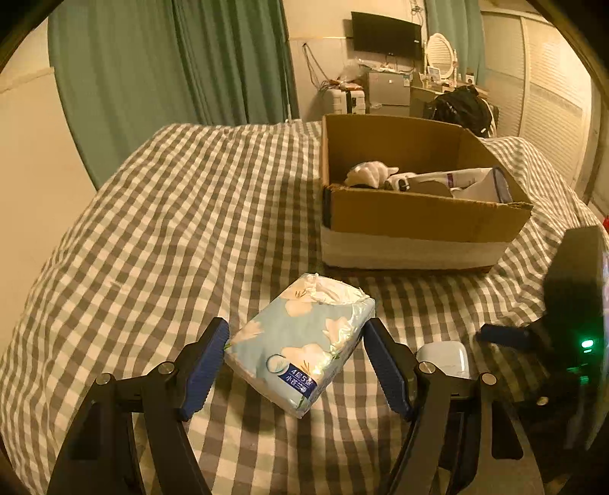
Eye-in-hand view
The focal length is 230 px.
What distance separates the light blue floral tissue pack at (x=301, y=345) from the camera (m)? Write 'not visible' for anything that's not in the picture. ~0.100 m
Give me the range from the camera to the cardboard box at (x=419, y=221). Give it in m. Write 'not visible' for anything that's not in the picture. ~0.159 m
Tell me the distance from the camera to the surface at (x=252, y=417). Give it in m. ~0.104 m
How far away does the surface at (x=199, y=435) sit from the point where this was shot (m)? ~0.086 m
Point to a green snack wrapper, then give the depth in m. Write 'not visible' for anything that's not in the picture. not visible
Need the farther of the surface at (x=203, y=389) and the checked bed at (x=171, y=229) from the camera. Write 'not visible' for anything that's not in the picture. the checked bed at (x=171, y=229)
